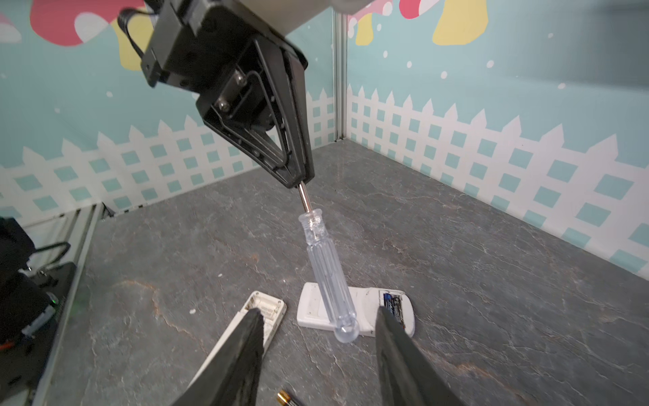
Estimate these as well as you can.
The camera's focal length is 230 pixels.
1. For this image, is the camera closer to point (x=103, y=177) or not, when compared with point (x=380, y=129)? (Y/N)
Y
2. Would point (x=458, y=263) be more than 20 centimeters from the camera in this shot? (Y/N)
Y
3. If I'm looking through this camera, how far away is point (x=538, y=315)?
~28.9 centimeters
